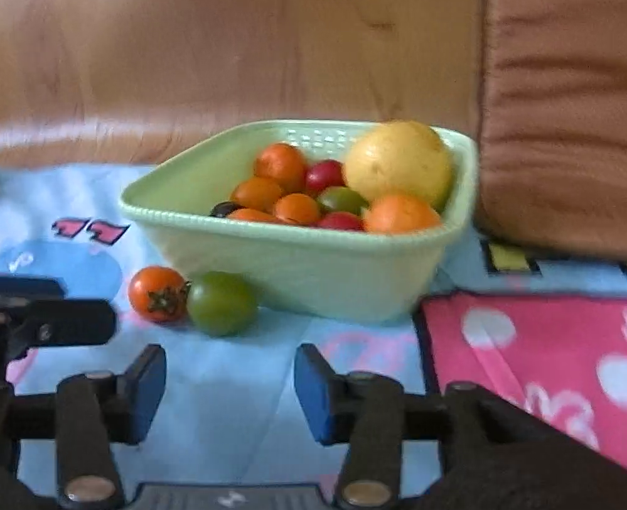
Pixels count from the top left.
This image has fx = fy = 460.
> I need the actual distance from the pale green basket @ [302, 269] to the yellow pear @ [400, 165], not the on-screen one. Measure in millimetres. Just the number.
96
> Give me the depth of the yellow pear @ [400, 165]. Measure in millimetres. Just the number.
253
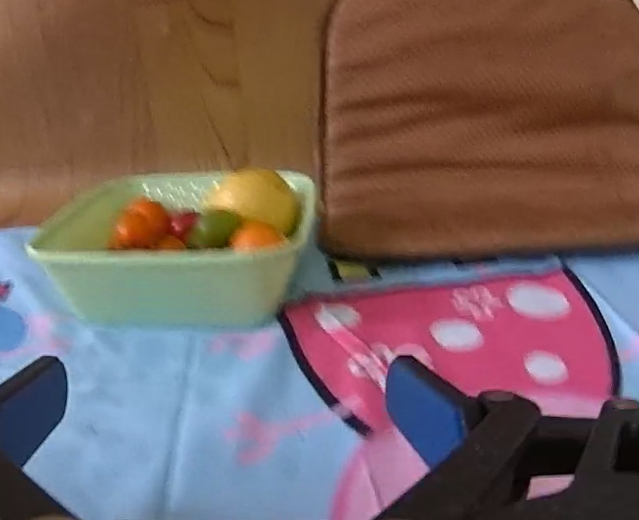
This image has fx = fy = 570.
> I need the actual distance from point [603, 447] to the brown cushion @ [496, 117], not the on-screen one. Measure in millimetres. Just the number.
496
> Give me the depth of the yellow citrus @ [254, 196]. Measure in millimetres. Just the number.
395
